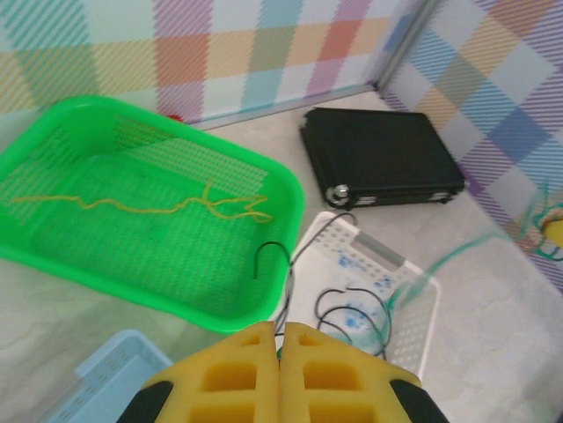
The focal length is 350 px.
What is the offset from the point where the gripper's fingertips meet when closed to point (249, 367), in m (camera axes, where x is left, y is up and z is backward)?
(0.006, 0.003, 0.022)

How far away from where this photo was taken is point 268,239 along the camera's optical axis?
0.511 metres

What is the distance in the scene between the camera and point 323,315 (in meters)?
0.514

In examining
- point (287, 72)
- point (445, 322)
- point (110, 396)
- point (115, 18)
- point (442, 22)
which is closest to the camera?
point (110, 396)

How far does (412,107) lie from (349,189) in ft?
1.489

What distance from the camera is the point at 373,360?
7.1cm

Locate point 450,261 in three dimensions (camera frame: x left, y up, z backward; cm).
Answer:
(-32.6, -9.1, -64.3)

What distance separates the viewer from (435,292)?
0.495 meters

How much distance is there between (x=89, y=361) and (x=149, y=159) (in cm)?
32.4

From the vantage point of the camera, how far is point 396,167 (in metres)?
0.643

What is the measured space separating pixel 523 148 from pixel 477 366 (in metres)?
0.460

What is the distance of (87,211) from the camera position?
0.502m

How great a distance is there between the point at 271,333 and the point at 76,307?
1.453 feet

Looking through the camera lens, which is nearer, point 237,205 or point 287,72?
point 237,205

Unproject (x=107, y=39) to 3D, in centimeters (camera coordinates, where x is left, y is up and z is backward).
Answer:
(22.9, 23.5, -46.5)

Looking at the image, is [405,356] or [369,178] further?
[369,178]

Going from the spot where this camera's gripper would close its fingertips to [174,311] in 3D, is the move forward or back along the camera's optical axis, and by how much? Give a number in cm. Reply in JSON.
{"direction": "forward", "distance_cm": 27.9}

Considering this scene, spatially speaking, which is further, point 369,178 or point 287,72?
point 287,72

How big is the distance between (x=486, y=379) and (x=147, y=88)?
711mm

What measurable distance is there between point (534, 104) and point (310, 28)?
46.4 centimetres

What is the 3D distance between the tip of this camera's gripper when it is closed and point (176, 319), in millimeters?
407

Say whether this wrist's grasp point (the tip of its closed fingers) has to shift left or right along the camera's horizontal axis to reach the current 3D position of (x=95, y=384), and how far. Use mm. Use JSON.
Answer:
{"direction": "left", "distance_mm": 198}

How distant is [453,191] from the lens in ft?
2.218

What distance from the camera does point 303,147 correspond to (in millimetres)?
699

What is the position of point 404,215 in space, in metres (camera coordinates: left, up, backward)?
(-0.249, -0.006, -0.674)

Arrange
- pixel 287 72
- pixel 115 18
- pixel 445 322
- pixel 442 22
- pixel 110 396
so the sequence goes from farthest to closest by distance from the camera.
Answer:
pixel 442 22
pixel 287 72
pixel 445 322
pixel 115 18
pixel 110 396

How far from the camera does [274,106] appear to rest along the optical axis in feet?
2.523
